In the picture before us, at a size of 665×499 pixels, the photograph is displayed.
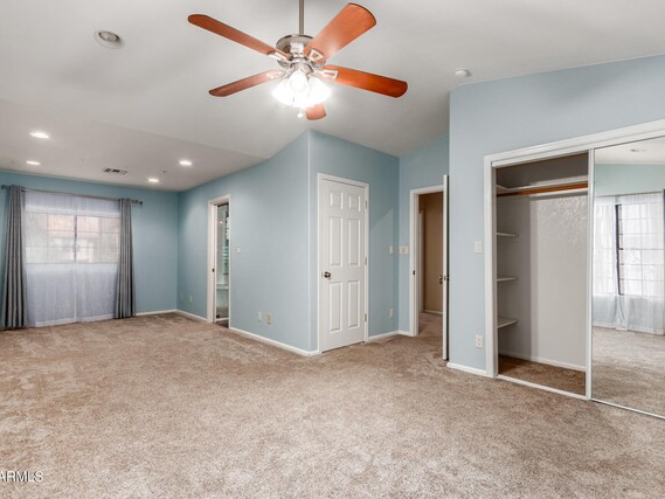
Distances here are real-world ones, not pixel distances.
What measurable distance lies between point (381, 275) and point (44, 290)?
5.36 m

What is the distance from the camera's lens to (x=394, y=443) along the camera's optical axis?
7.18ft

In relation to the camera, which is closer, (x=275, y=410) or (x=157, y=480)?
(x=157, y=480)

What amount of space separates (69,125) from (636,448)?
17.4 feet

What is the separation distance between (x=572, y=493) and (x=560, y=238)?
2.52 m

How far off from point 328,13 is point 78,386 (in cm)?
363

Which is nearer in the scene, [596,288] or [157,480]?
[157,480]

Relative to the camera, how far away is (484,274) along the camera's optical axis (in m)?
3.36

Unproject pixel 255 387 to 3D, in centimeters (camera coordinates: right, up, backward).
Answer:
(-67, -120, -312)

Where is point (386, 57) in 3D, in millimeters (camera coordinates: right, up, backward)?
(438, 1559, -2912)

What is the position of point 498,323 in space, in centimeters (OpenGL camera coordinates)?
(170, -75, -365)

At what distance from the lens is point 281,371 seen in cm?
356

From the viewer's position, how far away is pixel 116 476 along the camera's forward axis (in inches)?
74.0

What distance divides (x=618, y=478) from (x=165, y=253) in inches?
287

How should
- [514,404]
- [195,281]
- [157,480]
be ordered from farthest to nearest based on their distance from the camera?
1. [195,281]
2. [514,404]
3. [157,480]

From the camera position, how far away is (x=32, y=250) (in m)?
5.67

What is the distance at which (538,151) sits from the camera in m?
3.02

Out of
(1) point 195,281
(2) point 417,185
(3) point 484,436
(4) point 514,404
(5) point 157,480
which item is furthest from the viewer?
(1) point 195,281

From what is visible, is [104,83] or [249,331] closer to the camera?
[104,83]

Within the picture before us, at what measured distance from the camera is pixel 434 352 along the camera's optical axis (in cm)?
419

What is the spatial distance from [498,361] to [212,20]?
149 inches

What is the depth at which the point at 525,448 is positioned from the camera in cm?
213

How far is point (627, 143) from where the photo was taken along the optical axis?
8.65ft
